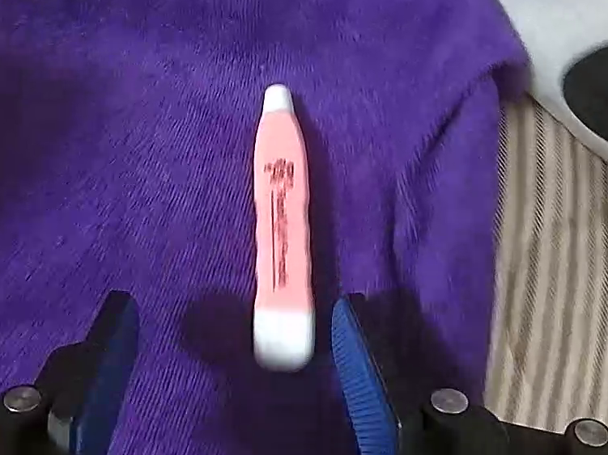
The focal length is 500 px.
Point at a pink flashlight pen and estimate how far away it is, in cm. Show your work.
Location: (282, 308)
Edges: (257, 227), (308, 227)
Span in the image = 308 - 257 = 51 px
Actual span ≈ 1.4 cm
Depth = focal length · actual span / span in the image = 500 · 1.4 / 51 = 13.7 cm
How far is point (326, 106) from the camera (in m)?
0.163
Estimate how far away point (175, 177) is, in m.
0.160
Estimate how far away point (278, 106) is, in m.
0.157
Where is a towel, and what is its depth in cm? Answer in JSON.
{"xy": [53, 148], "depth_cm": 16.9}
